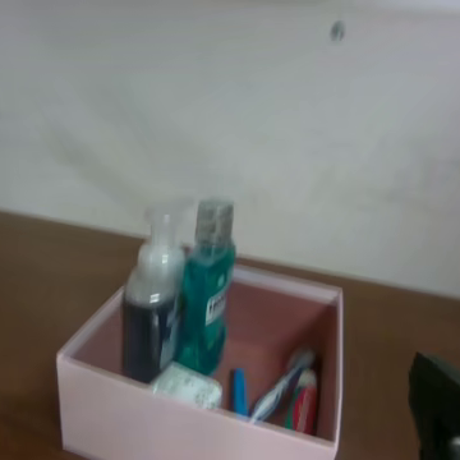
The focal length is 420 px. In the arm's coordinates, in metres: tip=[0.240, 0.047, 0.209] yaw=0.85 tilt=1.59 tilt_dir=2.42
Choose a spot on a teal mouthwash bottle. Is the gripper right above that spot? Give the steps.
Teal mouthwash bottle: at (211, 257)
Going straight down, the gripper lands: below the image
Gap right in the image ≈ 0.024 m
Gap up in the image ≈ 0.242 m
Image right, in the arm's axes = (cos(yaw), sin(yaw)) = (cos(0.85), sin(0.85)) = (0.660, 0.751)
Image up, in the arm's axes = (-sin(yaw), cos(yaw)) = (-0.751, 0.660)
Move = gap right · image right + gap up · image up = 0.024 · (0.660, 0.751) + 0.242 · (-0.751, 0.660) = (-0.166, 0.178) m
Goal = tip + move = (0.240, 0.047) + (-0.166, 0.178) = (0.074, 0.225) m
Distance to move = √((-0.166)² + 0.178²) = 0.243 m
Lined up (within 0.02 m)? 0.243 ≥ 0.02, so no
